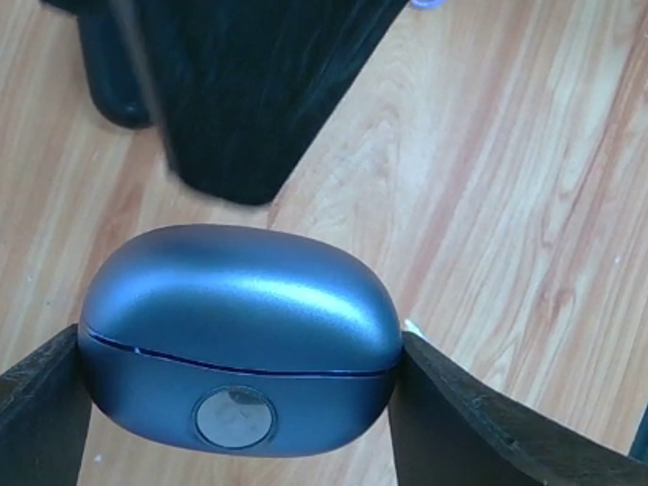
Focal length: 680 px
In this image, which is closer: point x=21, y=461 or point x=609, y=238?
=> point x=21, y=461
Say which is nearer to the lens: point x=252, y=7 or point x=597, y=280.
=> Point x=252, y=7.
Do you think point x=391, y=53 or point x=241, y=389 is closer to the camera?
=> Point x=241, y=389 is closer.
Checking: how far is point x=609, y=238 from point x=597, y=280?
=> The distance is about 21 millimetres.
For this image, is point x=14, y=174 less than 120 millimetres away from the camera? (Y/N)
=> N
